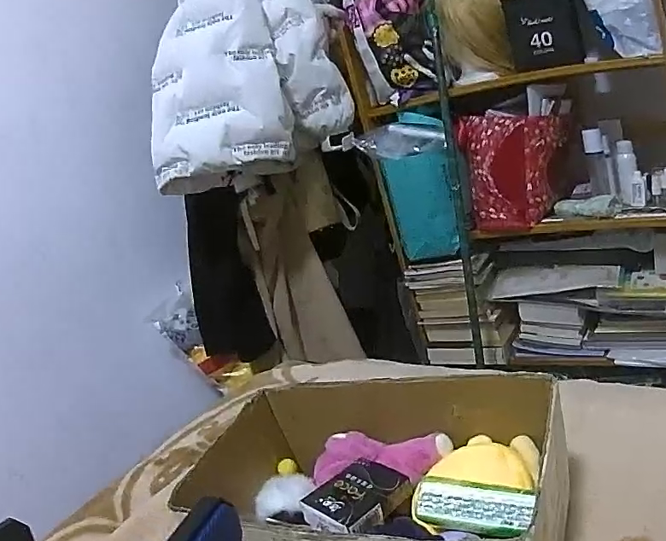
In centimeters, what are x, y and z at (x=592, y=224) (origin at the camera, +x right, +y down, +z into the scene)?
(51.5, -10.4, 97.0)

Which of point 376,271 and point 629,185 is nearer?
point 629,185

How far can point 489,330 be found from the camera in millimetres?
1158

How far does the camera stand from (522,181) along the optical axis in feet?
3.39

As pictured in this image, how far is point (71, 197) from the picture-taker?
49.58 inches

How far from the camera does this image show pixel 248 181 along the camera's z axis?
1224 millimetres

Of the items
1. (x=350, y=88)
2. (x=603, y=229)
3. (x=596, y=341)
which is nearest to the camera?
(x=603, y=229)

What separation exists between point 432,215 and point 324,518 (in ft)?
2.94

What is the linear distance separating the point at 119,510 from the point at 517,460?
0.48 m

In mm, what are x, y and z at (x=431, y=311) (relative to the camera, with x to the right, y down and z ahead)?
(235, 97, 1244)

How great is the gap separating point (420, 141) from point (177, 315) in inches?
30.24

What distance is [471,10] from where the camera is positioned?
3.276 ft

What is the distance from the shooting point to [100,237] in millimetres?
1312

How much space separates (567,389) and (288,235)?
913mm

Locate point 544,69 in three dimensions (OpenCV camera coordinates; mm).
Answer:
(394, -415, 940)

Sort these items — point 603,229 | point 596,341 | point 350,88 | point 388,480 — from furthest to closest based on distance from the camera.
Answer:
point 350,88 → point 596,341 → point 603,229 → point 388,480

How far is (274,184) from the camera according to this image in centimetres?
126.1

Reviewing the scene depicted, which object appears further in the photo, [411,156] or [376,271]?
[376,271]

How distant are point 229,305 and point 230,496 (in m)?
0.93

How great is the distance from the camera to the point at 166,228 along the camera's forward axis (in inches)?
56.73

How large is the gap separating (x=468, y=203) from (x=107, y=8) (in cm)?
117.8

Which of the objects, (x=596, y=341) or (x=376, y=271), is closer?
(x=596, y=341)

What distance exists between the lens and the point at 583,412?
0.44 metres
